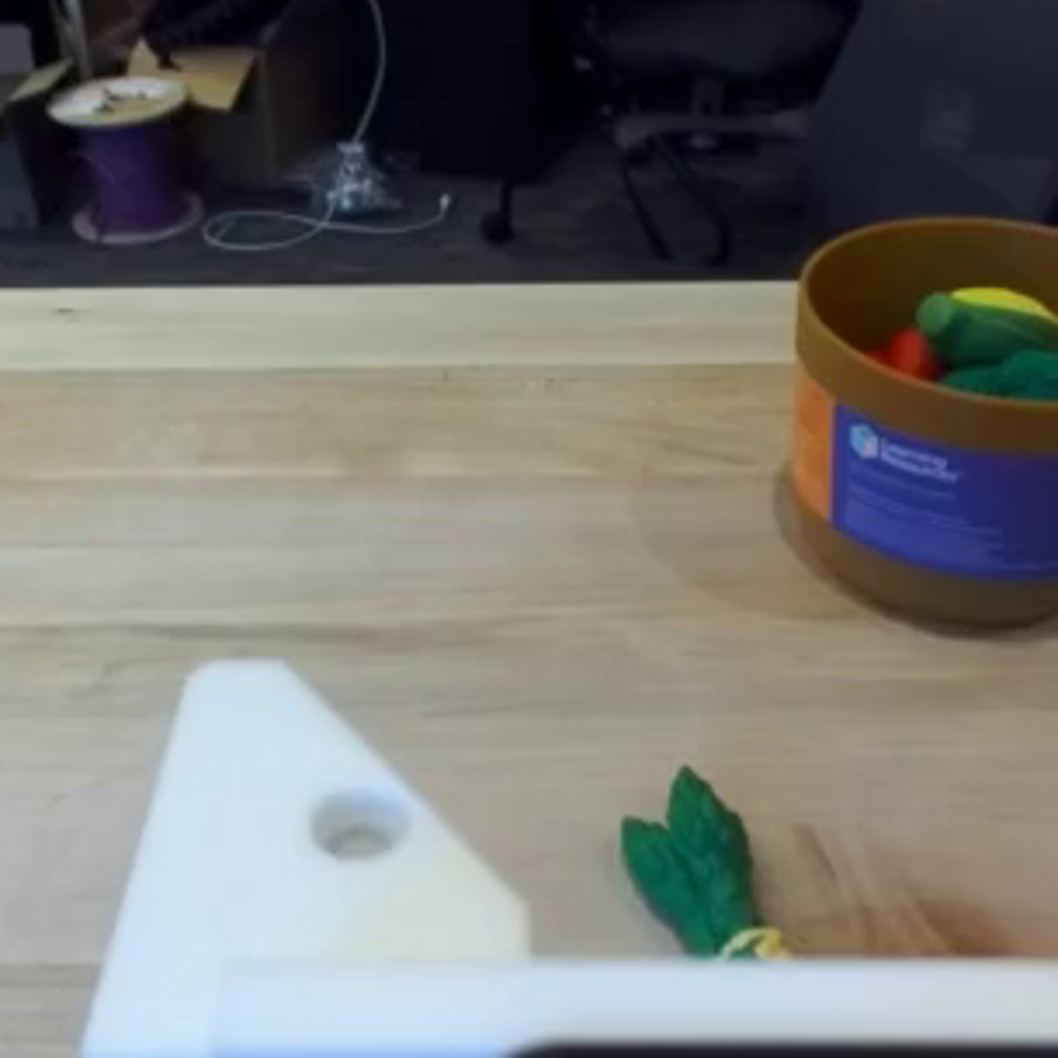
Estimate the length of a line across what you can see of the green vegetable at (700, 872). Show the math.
True size ~ 3.3 cm
Endpoints: (641, 893), (752, 855)
Size in the image = sqrt((752 - 641)**2 + (893 - 855)**2) = 117 px
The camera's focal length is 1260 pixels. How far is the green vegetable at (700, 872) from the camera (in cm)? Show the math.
Distance = focal length * true size / size in the image = 1260 * 3.3 / 117 = 35.5 cm
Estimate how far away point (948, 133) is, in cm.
133.0
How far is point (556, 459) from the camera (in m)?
0.529
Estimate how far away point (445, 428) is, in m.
0.551
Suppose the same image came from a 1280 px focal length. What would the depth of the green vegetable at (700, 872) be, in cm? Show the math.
Distance = focal length * true size / size in the image = 1280 * 3.3 / 117 = 36.1 cm
